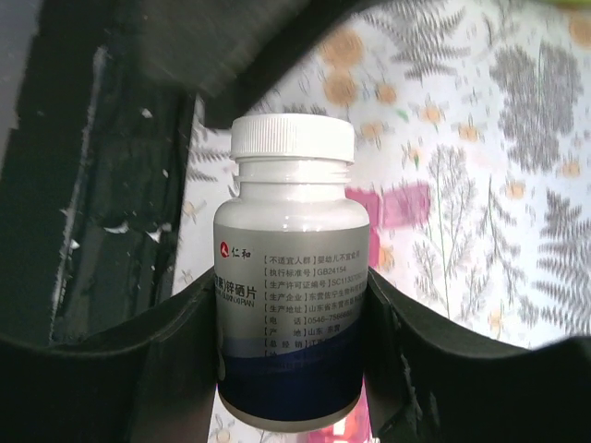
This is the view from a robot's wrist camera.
Distance of the white pill bottle @ [291, 277] relative to pixel [536, 164], in centimeters? No need to be exact. Reply in plain English.
Measured in 3D, the distance from pixel [536, 164] to the white pill bottle @ [291, 277] is 30 cm.
Does pixel [168, 260] or the white pill bottle @ [291, 277] sit farther from the camera? Reply in plain English.
Between pixel [168, 260] and the white pill bottle @ [291, 277], the one lying at greater depth is pixel [168, 260].
Which is closer to the camera if you compare pixel [536, 164] and pixel [282, 425]? Reply in plain English.
In the depth comparison of pixel [536, 164] and pixel [282, 425], the closer one is pixel [282, 425].
Pixel [376, 175] is how far from the camera, in centimeters? No need to be exact. Reply in plain English.
The camera depth at pixel [376, 175] is 29 cm.
How far back from the lens is pixel [522, 285], in centimeters? No need to be exact. Reply in plain English.
The distance from the camera to pixel [522, 285] is 28 cm.
Distance of pixel [380, 332] from the lens, in centimeters? No need to be exact. Reply in plain English.
Measured from the camera, pixel [380, 332] is 10 cm away.
Can you estimate how far pixel [522, 285] is from pixel [168, 260], in centimeters? No need to be exact. Reply in plain English.
Pixel [168, 260] and pixel [522, 285] are 27 cm apart.
